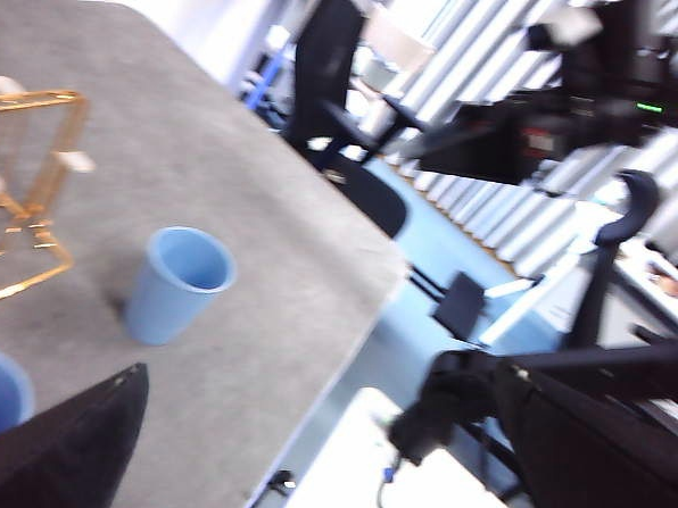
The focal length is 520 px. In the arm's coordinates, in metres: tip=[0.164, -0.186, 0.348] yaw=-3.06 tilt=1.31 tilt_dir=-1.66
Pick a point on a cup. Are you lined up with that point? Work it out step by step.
Cup: at (178, 284)
Where the gripper would land if it went straight down: below the image
Error right in the image: about -0.010 m
Error up in the image: about 0.276 m
Image right, in the arm's axes = (cos(yaw), sin(yaw)) = (cos(-3.06), sin(-3.06)) = (-0.997, -0.082)
Image up, in the arm's axes = (-sin(yaw), cos(yaw)) = (0.082, -0.997)
Move = error right * image right + error up * image up = -0.010 * (-0.997, -0.082) + 0.276 * (0.082, -0.997) = (0.033, -0.274) m
New position = tip + move = (0.164, -0.186) + (0.033, -0.274) = (0.197, -0.460) m
Distance to move = sqrt(0.033^2 + (-0.274)^2) = 0.276 m
Lined up (within 0.02 m)? 0.276 >= 0.02, so no
